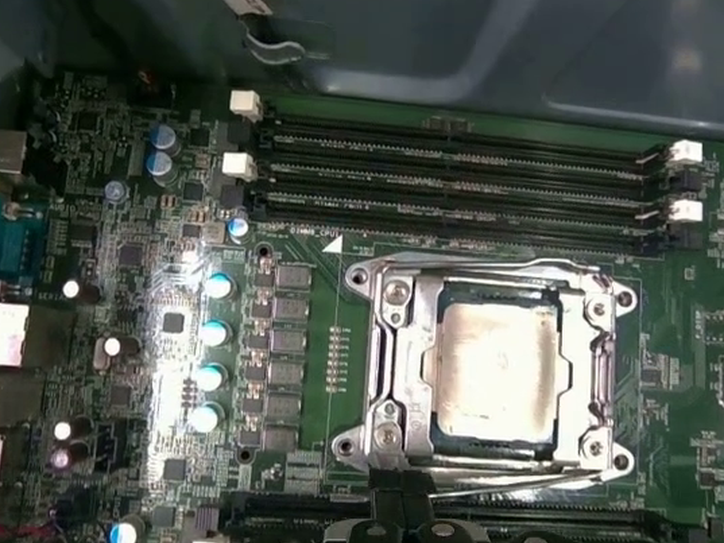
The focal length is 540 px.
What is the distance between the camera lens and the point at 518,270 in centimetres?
18.5

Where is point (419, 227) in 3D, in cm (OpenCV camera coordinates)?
(2.0, -1.5, 18.5)

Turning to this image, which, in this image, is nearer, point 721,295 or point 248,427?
point 248,427

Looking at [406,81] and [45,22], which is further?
[406,81]

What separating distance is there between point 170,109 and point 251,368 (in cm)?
9.3

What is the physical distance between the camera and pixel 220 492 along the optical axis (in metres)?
0.17

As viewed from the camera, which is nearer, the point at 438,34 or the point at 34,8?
the point at 34,8

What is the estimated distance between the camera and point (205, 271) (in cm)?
17.8

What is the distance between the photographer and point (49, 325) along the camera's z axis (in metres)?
0.16

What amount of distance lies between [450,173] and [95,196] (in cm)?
12.1

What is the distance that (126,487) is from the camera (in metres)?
0.17

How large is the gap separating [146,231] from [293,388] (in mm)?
72

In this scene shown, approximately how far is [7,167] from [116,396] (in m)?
0.07

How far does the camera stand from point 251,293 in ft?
0.59

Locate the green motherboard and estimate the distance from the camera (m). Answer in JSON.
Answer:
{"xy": [301, 404], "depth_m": 0.175}

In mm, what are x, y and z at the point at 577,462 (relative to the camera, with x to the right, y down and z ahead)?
(72, 64, 174)

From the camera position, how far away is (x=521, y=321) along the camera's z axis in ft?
0.58

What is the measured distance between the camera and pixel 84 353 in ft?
0.56

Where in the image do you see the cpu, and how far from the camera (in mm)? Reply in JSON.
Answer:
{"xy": [498, 369], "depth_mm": 174}
